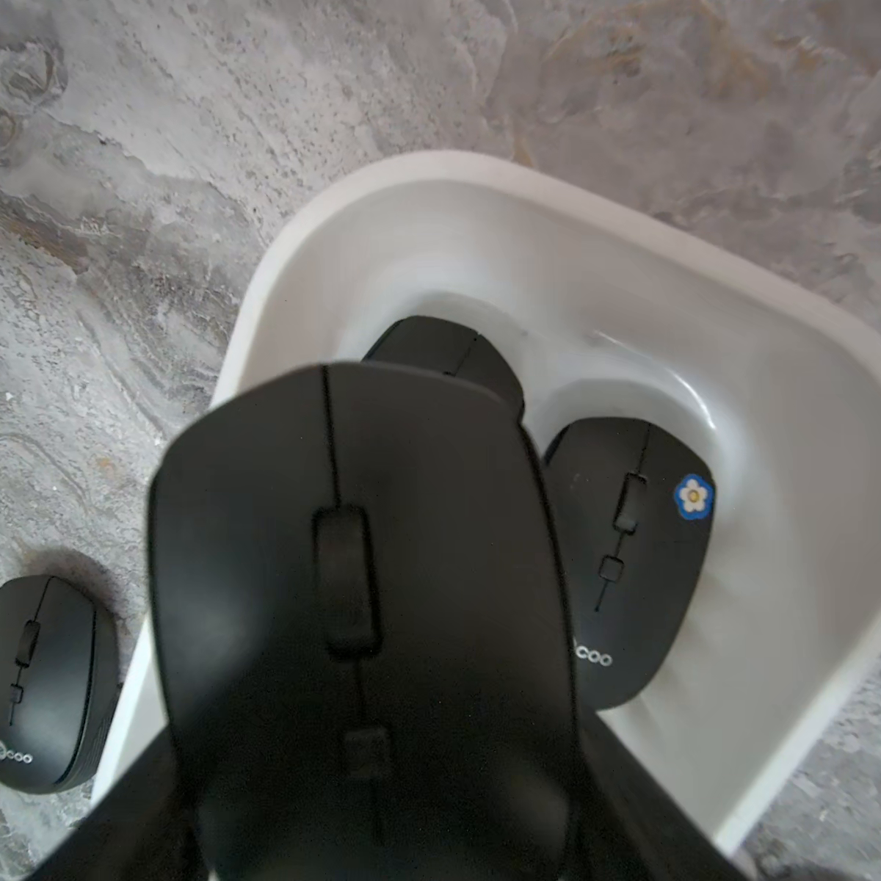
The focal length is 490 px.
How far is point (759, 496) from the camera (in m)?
0.154
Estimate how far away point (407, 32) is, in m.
0.162
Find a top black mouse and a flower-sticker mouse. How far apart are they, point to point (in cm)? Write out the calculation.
Top black mouse: pixel (419, 668), depth ~ 6.5 cm
Flower-sticker mouse: pixel (693, 490), depth ~ 15.1 cm
Offset in the image plane ~ 9.1 cm
Depth offset = 15.1 - 6.5 = 8.6 cm
Straight-line distance = sqrt(offset in the image plane**2 + depth offset**2) = sqrt(9.1**2 + 8.6**2) = 12.5 cm
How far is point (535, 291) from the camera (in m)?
0.165
